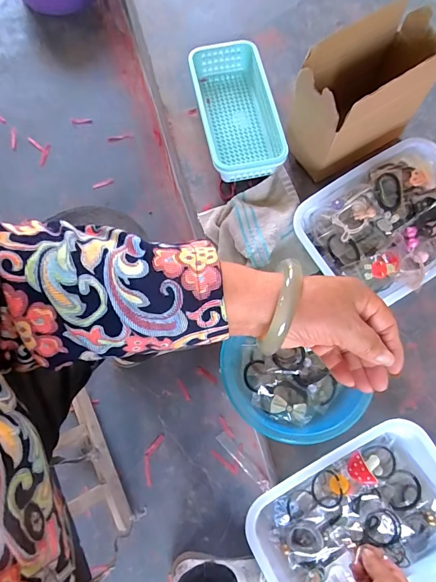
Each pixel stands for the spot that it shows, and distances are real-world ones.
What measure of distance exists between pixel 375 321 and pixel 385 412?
1.167 ft

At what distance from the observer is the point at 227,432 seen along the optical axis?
72.6 centimetres

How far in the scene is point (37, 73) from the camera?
39.29 inches

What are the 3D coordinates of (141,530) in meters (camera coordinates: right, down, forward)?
(-0.151, 0.476, 0.676)

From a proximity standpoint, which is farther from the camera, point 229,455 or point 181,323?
point 229,455

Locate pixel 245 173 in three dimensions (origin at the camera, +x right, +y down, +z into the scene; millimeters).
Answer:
(49, -201, 653)

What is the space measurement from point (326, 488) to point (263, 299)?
416 millimetres

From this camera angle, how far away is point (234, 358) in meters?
0.571

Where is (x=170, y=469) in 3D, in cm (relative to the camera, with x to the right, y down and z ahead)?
(-9.7, 37.0, 71.5)

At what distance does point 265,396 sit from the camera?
21.79 inches

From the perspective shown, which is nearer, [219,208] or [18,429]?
[18,429]

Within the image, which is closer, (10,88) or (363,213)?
(363,213)

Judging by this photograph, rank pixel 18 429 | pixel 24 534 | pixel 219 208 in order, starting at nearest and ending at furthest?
1. pixel 24 534
2. pixel 18 429
3. pixel 219 208

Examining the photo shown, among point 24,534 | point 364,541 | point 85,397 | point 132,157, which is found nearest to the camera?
point 24,534

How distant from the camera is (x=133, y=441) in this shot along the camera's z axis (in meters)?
0.723

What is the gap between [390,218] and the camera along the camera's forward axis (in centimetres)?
55.8

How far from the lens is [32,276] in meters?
0.260

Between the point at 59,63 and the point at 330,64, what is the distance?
0.793m

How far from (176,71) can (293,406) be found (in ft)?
2.231

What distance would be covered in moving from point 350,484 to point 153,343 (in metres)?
0.409

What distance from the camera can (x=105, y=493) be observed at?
665 mm

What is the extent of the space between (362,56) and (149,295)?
22.51 inches

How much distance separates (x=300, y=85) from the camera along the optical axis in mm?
546
